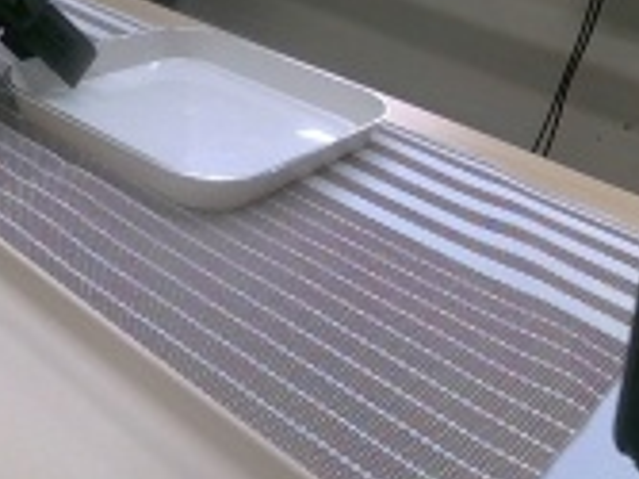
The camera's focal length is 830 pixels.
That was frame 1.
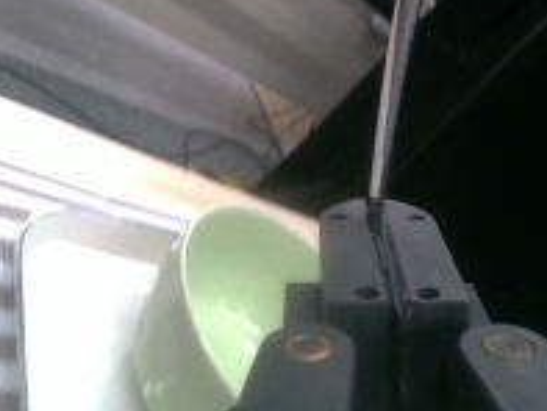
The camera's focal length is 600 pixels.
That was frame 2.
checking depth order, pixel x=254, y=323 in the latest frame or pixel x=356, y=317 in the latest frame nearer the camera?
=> Pixel x=356, y=317 in the latest frame
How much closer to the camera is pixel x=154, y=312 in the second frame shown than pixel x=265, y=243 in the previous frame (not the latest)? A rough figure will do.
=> 104 millimeters
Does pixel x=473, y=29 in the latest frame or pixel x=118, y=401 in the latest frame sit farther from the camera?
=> Pixel x=473, y=29 in the latest frame
